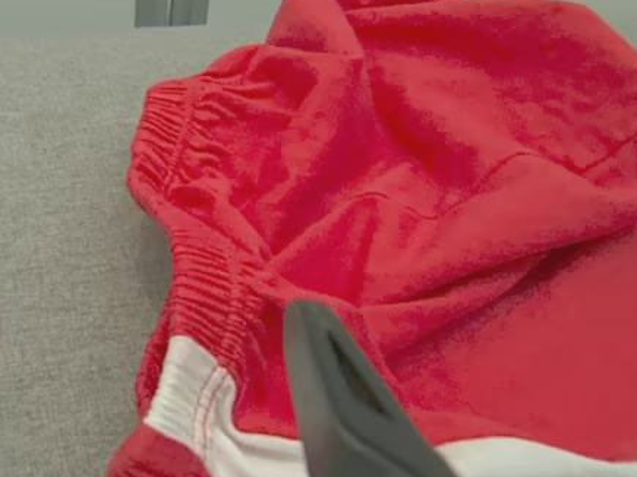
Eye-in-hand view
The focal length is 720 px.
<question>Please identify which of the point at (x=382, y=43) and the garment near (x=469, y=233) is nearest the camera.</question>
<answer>Looks like the garment near (x=469, y=233).</answer>
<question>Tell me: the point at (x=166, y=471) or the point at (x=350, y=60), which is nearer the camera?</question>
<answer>The point at (x=166, y=471), I think.</answer>
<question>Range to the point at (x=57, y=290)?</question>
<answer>Roughly 21.3 centimeters from the viewpoint.</answer>
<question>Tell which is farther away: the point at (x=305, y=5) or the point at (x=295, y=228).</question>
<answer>The point at (x=305, y=5) is further.</answer>
